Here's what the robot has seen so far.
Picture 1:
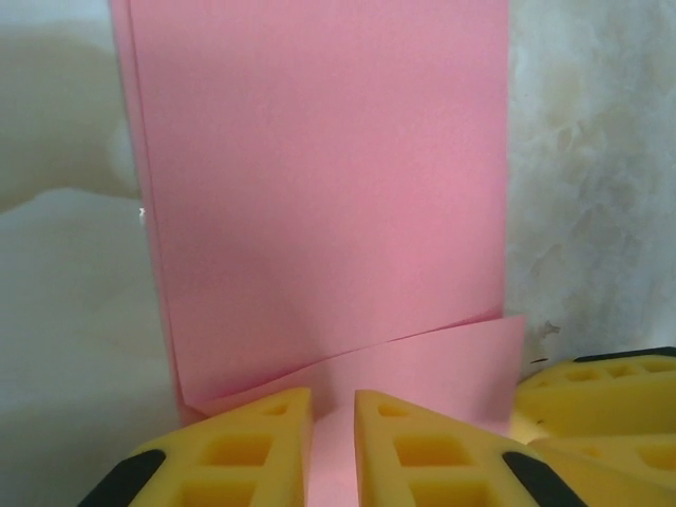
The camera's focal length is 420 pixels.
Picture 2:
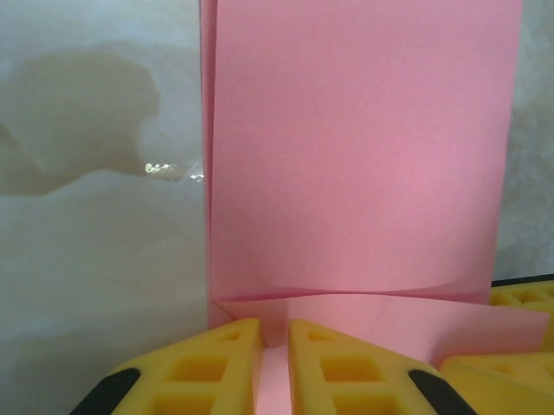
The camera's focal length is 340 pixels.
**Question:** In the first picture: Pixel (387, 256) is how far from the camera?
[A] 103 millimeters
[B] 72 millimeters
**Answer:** [A] 103 millimeters

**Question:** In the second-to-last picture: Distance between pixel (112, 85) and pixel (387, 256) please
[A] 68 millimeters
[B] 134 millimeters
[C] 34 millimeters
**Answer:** [A] 68 millimeters

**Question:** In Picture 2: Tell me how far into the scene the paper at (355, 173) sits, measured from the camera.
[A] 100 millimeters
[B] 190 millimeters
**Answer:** [A] 100 millimeters

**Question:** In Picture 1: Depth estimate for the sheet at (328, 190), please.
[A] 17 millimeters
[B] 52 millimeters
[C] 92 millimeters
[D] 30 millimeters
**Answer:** [C] 92 millimeters

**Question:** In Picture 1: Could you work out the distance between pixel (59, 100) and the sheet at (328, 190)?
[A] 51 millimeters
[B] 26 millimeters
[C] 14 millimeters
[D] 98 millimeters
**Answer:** [A] 51 millimeters

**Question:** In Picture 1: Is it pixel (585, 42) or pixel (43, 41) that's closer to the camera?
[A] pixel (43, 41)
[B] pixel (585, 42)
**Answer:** [A] pixel (43, 41)

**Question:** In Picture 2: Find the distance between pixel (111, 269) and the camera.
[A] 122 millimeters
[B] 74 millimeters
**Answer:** [B] 74 millimeters

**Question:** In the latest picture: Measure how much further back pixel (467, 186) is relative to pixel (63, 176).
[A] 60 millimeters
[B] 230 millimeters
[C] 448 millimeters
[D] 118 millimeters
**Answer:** [A] 60 millimeters

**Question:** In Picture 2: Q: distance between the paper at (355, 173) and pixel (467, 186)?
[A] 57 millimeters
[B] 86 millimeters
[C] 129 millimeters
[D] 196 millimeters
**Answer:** [A] 57 millimeters

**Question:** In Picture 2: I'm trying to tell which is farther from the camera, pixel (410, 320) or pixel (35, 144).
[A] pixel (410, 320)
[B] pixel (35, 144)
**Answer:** [A] pixel (410, 320)

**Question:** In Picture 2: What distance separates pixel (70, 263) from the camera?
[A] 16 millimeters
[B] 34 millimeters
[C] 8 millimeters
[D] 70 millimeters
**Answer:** [D] 70 millimeters

